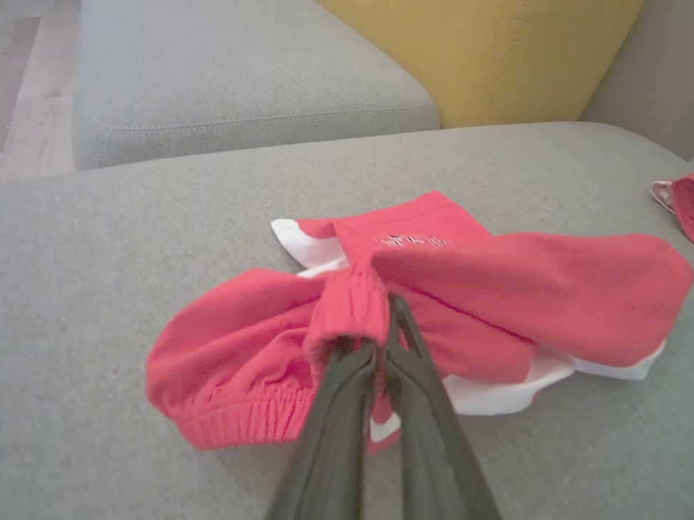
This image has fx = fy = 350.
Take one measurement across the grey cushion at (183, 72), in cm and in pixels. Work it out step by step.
True span ≈ 50.9 cm
Endpoints: (78, 85), (379, 50)
Apparent span = √((379 - 78)² + (85 - 50)²) = 303 px
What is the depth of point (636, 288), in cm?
22.7
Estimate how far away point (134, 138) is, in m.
0.424
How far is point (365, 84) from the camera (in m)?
0.573
